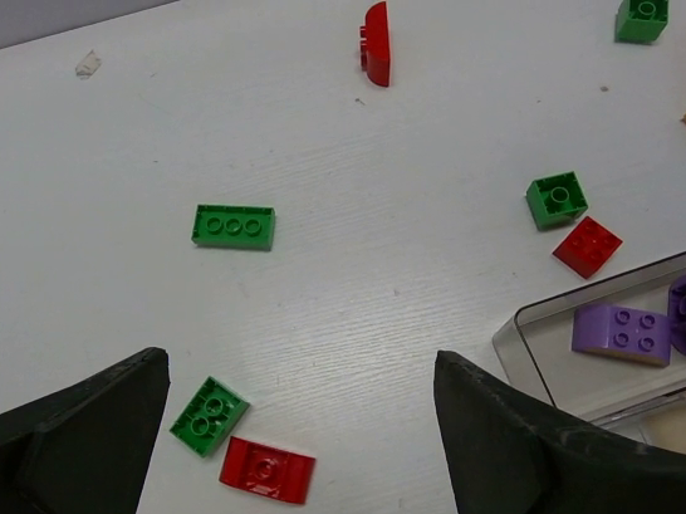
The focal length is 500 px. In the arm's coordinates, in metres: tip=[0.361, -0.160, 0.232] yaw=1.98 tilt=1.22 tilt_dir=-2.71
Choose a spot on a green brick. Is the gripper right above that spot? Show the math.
Green brick: pixel (211, 416)
Going straight down, the gripper lands at: (329, 430)
Error right in the image ≈ -0.083 m
Error up in the image ≈ 0.009 m
Image right, in the arm's axes = (cos(yaw), sin(yaw)) = (cos(1.98), sin(1.98)) = (-0.398, 0.917)
Image up, in the arm's axes = (-sin(yaw), cos(yaw)) = (-0.917, -0.398)
Move = error right × image right + error up × image up = -0.083 × (-0.398, 0.917) + 0.009 × (-0.917, -0.398) = (0.025, -0.080) m
Goal = tip + move = (0.361, -0.160) + (0.025, -0.080) = (0.386, -0.240) m
Length of the move = √(0.025² + (-0.080)²) = 0.084 m
Lined up (within 0.02 m)? 0.084 ≥ 0.02, so no
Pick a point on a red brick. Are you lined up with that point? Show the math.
Red brick: pixel (266, 468)
Going straight down, the gripper lands at: (329, 430)
Error right in the image ≈ -0.043 m
Error up in the image ≈ -0.026 m
Image right, in the arm's axes = (cos(yaw), sin(yaw)) = (cos(1.98), sin(1.98)) = (-0.398, 0.917)
Image up, in the arm's axes = (-sin(yaw), cos(yaw)) = (-0.917, -0.398)
Move = error right × image right + error up × image up = -0.043 × (-0.398, 0.917) + (-0.026) × (-0.917, -0.398) = (0.041, -0.029) m
Goal = tip + move = (0.361, -0.160) + (0.041, -0.029) = (0.402, -0.189) m
Length of the move = √(0.041² + (-0.029)²) = 0.050 m
Lined up (within 0.02 m)? 0.050 ≥ 0.02, so no
